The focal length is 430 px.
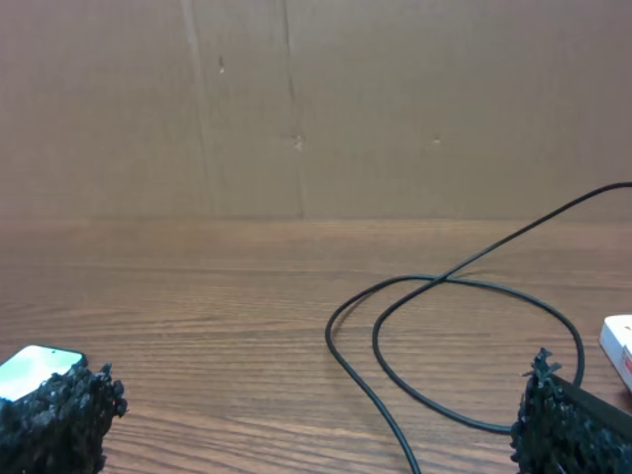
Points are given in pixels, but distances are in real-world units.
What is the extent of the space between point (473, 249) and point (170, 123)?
47.0 cm

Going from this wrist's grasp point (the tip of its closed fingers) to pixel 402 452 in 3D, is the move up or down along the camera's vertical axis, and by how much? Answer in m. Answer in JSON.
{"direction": "down", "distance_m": 0.110}

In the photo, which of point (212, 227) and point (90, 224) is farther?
point (90, 224)

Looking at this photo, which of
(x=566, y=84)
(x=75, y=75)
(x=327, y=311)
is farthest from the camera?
(x=75, y=75)

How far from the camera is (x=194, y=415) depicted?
32.9cm

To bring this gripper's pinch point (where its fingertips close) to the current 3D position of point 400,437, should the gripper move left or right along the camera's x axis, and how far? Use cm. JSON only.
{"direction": "right", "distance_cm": 5.4}

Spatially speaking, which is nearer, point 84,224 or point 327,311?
point 327,311

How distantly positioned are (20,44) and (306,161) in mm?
469

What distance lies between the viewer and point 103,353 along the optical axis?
40.4 cm

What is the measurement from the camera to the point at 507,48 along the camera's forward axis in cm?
51.3

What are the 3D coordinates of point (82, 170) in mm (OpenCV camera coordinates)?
(-390, -111, 711)

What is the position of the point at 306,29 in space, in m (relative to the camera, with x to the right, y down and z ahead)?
(-0.013, -0.270, 0.552)

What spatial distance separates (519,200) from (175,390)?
1.612 ft

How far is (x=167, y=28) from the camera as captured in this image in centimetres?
58.7

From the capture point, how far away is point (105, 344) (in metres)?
0.417

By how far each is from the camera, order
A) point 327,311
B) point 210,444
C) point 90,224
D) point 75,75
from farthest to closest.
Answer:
point 90,224
point 75,75
point 327,311
point 210,444

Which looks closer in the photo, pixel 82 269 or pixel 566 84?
pixel 566 84

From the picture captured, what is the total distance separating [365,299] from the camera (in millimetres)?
450

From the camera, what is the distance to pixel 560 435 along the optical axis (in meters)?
0.080

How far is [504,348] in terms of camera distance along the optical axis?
1.204 ft

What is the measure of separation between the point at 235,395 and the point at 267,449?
0.061 metres

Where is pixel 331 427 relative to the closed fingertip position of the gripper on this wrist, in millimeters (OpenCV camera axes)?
(11, 103, 214)

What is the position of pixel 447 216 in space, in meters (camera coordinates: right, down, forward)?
(0.189, -0.030, 0.615)

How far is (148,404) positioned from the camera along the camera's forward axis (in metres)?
0.343

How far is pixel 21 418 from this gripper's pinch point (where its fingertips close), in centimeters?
5.5

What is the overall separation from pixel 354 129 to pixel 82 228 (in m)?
0.473

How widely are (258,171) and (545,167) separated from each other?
0.400m
